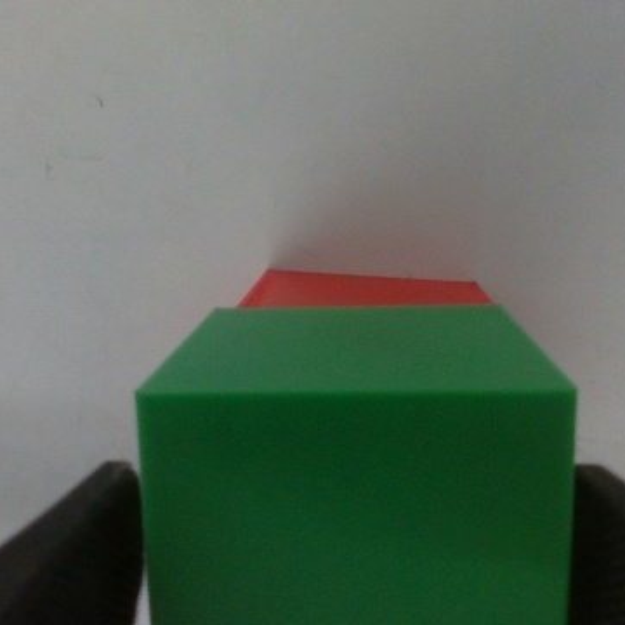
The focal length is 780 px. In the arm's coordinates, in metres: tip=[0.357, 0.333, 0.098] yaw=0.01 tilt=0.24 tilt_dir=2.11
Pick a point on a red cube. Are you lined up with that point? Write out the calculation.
Red cube: pixel (365, 290)
Where the gripper would land: (347, 520)
Error right in the picture ≈ -0.001 m
Error up in the picture ≈ 0.028 m
Picture right, in the arm's axes = (cos(yaw), sin(yaw)) = (cos(0.01), sin(0.01)) = (1.000, 0.010)
Picture up, in the arm's axes = (-sin(yaw), cos(yaw)) = (-0.010, 1.000)
Move = error right × picture right + error up × picture up = -0.001 × (1.000, 0.010) + 0.028 × (-0.010, 1.000) = (-0.001, 0.028) m
New position = tip + move = (0.357, 0.333) + (-0.001, 0.028) = (0.356, 0.361) m
Length of the move = √((-0.001)² + 0.028²) = 0.028 m
Lined up (within 0.02 m)? 0.028 ≥ 0.02, so no
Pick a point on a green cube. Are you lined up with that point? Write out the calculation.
Green cube: pixel (356, 478)
Where the gripper would land: (347, 520)
Error right in the picture ≈ 0.003 m
Error up in the picture ≈ 0.014 m
Picture right, in the arm's axes = (cos(yaw), sin(yaw)) = (cos(0.01), sin(0.01)) = (1.000, 0.010)
Picture up, in the arm's axes = (-sin(yaw), cos(yaw)) = (-0.010, 1.000)
Move = error right × picture right + error up × picture up = 0.003 × (1.000, 0.010) + 0.014 × (-0.010, 1.000) = (0.003, 0.014) m
New position = tip + move = (0.357, 0.333) + (0.003, 0.014) = (0.360, 0.347) m
Length of the move = √(0.003² + 0.014²) = 0.014 m
Lined up (within 0.02 m)? 0.014 < 0.02, so yes
